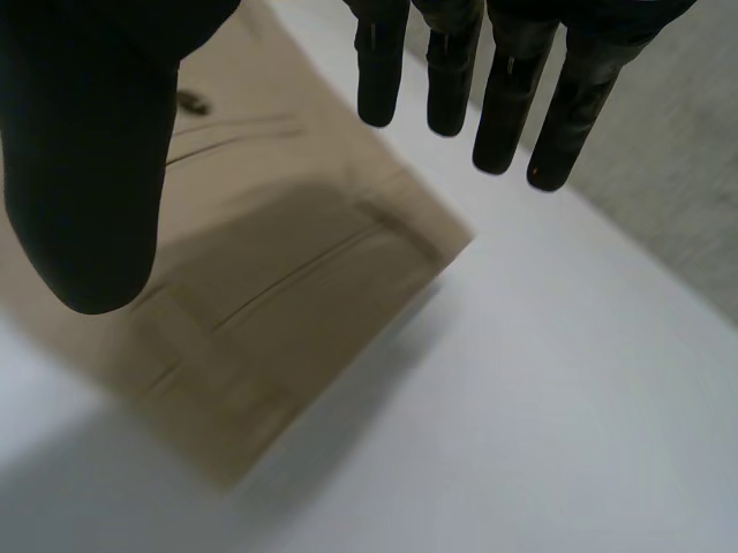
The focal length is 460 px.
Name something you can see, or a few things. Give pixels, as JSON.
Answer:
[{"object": "shorts", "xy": [253, 288]}]

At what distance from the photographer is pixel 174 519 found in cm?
13.8

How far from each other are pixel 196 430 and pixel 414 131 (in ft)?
1.237

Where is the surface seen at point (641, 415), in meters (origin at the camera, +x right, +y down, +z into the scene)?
(0.189, 0.097, 0.307)

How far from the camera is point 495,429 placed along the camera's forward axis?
0.744ft

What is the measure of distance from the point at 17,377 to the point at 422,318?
18.3cm

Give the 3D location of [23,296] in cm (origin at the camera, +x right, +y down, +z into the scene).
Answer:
(-12.1, 0.8, 15.9)

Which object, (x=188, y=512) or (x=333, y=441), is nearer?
(x=188, y=512)

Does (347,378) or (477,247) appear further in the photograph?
(477,247)

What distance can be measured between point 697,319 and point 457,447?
0.466 meters

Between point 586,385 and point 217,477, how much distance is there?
0.241 meters

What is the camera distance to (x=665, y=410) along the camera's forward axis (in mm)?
331

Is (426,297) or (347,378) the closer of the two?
(347,378)

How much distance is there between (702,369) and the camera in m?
0.425

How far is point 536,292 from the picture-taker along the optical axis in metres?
0.350

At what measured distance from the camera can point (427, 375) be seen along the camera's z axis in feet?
0.751

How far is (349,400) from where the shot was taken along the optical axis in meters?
0.196

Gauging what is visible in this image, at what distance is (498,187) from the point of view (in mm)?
474
